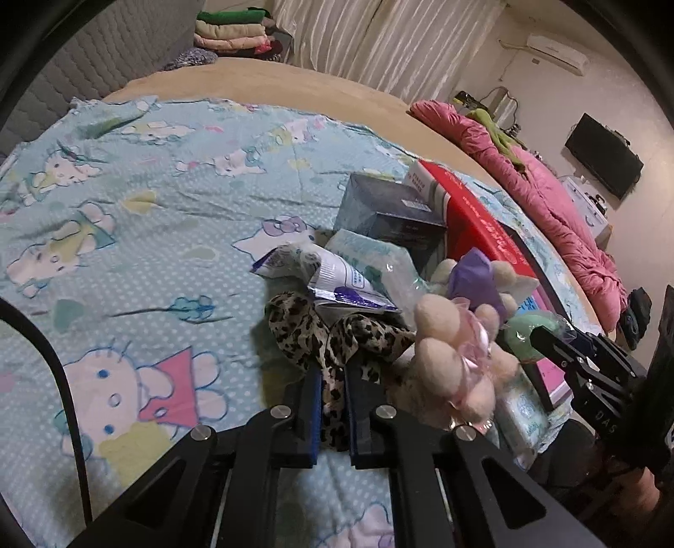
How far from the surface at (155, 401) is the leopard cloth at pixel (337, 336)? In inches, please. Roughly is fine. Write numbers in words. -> Four inches
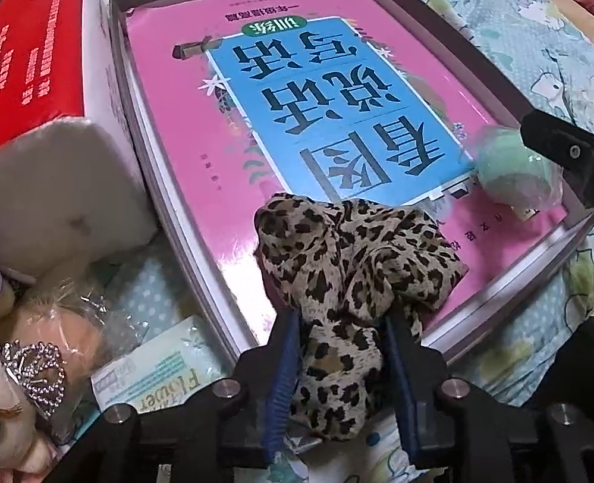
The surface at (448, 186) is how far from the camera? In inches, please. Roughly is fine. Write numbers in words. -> Eight inches
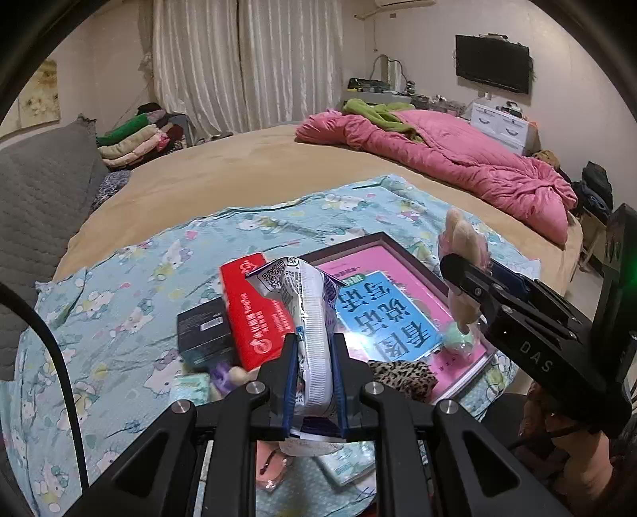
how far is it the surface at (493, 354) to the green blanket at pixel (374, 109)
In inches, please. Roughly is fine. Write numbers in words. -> Forty-six inches
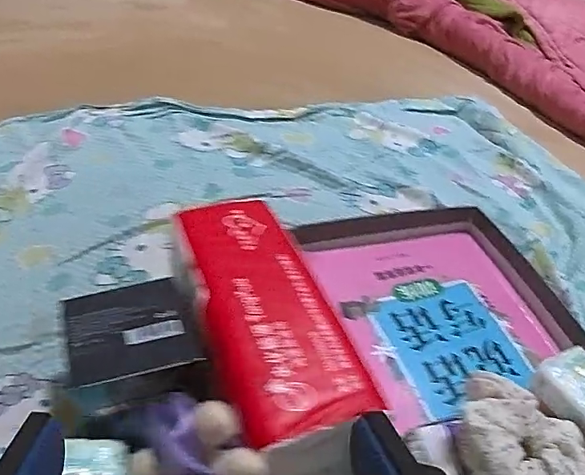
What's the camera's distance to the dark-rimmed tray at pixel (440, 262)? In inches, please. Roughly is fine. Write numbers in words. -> Seventeen inches
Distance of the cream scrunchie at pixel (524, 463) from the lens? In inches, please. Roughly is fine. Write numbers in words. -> Nine inches
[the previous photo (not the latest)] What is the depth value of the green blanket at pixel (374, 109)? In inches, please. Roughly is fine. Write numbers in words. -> Thirty-eight inches
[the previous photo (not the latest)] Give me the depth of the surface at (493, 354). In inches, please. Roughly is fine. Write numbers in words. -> Ten inches
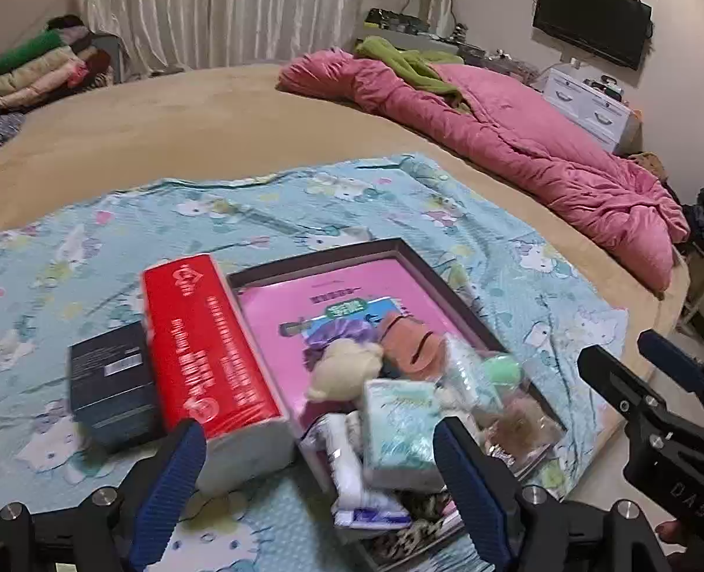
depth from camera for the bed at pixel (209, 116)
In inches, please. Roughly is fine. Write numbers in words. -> Thirty-two inches
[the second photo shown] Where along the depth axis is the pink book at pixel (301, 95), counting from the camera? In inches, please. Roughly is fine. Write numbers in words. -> Eight inches
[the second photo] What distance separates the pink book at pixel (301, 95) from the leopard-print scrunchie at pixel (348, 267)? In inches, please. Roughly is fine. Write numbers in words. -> Five inches
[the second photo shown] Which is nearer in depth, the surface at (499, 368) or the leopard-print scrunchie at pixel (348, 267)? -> The leopard-print scrunchie at pixel (348, 267)
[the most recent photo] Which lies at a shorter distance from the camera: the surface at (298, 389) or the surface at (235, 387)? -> The surface at (235, 387)
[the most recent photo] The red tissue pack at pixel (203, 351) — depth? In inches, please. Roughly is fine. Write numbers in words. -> Nine inches
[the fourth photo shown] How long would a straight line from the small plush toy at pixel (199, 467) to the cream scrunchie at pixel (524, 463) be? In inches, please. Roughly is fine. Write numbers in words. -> Seven inches
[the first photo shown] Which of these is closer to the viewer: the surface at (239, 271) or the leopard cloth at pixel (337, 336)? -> The leopard cloth at pixel (337, 336)
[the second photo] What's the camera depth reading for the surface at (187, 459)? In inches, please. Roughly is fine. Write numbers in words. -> Two inches
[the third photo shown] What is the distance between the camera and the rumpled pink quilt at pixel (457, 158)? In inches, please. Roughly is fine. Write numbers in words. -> Twenty-seven inches
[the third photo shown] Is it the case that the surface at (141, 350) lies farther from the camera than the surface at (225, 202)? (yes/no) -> No
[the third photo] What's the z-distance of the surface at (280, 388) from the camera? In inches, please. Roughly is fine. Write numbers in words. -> Three inches
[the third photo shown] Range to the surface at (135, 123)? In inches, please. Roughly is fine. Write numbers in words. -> Forty-five inches
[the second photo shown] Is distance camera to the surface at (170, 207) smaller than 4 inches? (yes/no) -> No
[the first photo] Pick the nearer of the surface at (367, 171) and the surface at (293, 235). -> The surface at (293, 235)
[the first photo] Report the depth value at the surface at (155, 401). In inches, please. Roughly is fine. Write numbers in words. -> Four inches
